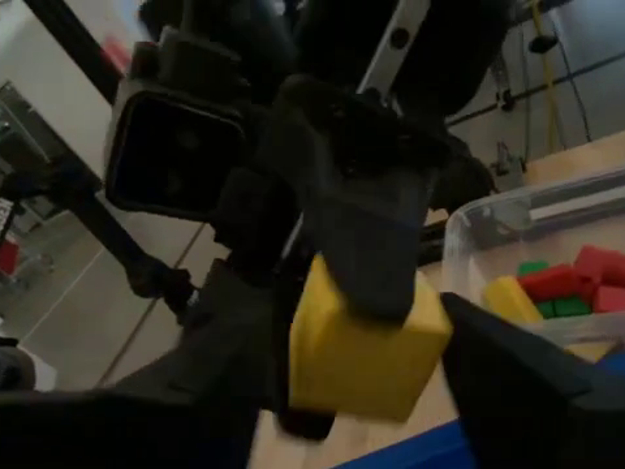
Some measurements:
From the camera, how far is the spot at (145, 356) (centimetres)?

215.6 cm from the camera.

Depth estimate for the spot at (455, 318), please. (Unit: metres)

Roughly 0.091 m from the viewpoint.

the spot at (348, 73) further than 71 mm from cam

Yep

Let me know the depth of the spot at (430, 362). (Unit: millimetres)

About 94 mm from the camera.

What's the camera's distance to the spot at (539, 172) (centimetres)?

66.8 cm, roughly.

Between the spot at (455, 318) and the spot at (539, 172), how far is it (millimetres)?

Roughly 677 mm.

